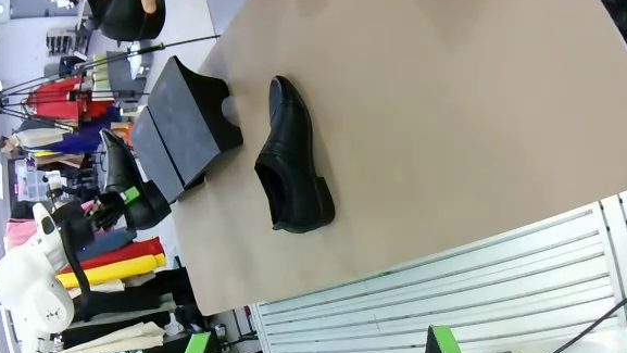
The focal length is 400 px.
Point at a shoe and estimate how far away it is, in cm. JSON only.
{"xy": [301, 206], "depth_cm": 59.1}
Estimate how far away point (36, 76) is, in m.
3.444
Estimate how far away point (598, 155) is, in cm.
32.2
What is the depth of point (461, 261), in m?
0.620
